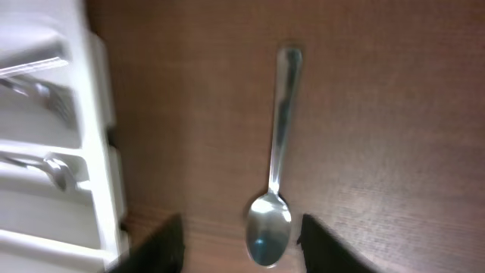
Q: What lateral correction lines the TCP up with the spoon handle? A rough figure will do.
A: 4 cm right
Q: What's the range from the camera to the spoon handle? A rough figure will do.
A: 19 cm
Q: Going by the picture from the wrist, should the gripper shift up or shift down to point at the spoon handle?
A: Up
